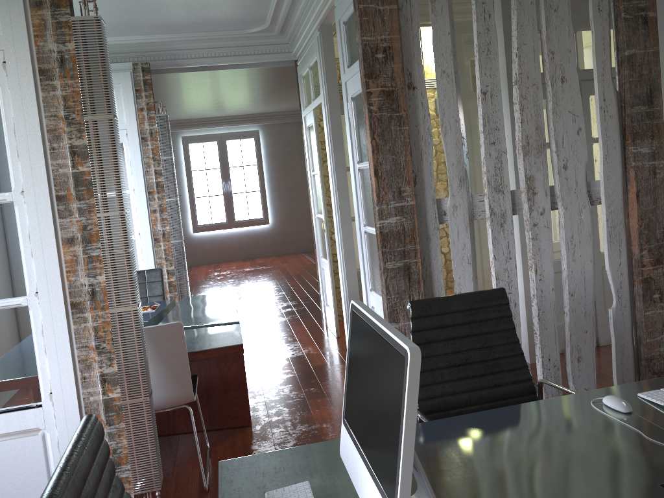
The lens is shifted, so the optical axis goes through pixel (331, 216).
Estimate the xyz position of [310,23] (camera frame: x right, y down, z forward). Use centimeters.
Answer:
(-17, -158, 471)

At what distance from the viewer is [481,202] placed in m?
2.67

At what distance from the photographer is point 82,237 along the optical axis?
2.37 meters

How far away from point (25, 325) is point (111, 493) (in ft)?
4.14

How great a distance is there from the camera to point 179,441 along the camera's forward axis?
3.58 metres

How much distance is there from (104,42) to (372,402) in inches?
73.6

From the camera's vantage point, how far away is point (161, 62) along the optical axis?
5.61 meters

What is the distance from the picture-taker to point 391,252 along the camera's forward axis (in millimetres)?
2532

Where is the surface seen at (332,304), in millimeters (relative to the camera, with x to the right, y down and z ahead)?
(9, 838, 5495)

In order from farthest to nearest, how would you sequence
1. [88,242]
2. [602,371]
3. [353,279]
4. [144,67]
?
[144,67] > [353,279] > [602,371] > [88,242]

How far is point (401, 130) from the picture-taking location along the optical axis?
2.51 m

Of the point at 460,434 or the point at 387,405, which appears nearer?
the point at 387,405

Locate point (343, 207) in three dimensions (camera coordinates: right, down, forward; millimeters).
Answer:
(95, -81, 4807)

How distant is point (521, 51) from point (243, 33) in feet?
11.1

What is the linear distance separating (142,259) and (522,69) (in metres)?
4.00

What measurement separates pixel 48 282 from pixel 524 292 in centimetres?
323

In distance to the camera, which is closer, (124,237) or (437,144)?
(124,237)

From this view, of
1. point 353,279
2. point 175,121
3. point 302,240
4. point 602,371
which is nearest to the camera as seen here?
point 602,371

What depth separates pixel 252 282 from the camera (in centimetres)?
917

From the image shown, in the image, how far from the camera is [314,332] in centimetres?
581

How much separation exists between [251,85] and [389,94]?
627 cm

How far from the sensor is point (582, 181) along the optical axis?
9.00ft

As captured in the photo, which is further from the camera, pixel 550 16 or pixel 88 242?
pixel 550 16
